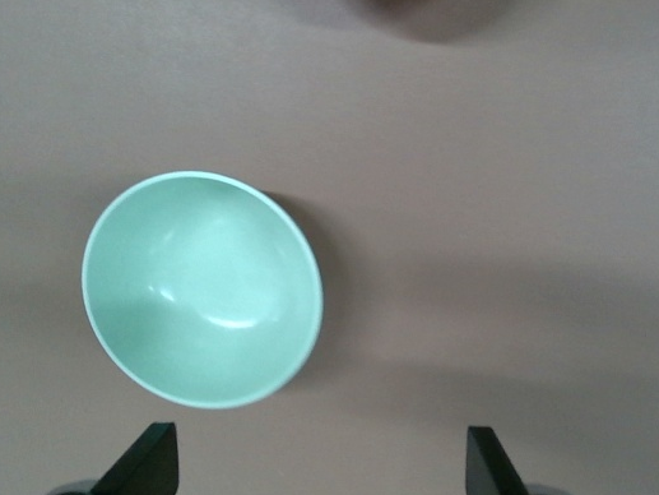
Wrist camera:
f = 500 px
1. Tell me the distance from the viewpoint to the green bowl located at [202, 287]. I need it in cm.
32.6 cm
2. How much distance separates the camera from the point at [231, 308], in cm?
32.6 cm
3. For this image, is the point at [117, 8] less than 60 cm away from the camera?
Yes
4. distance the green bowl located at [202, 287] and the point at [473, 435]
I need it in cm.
22.8 cm
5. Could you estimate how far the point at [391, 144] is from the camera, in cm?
29.6 cm
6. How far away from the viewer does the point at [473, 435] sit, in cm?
13.6 cm
